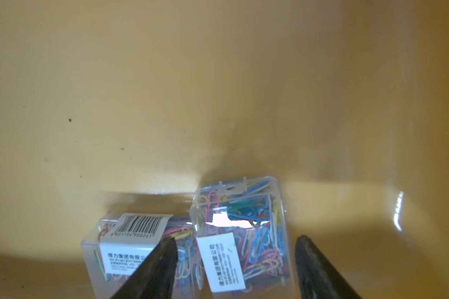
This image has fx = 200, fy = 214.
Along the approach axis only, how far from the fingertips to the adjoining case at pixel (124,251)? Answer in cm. 1.0 cm
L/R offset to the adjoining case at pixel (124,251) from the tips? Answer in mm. Left by 65 mm
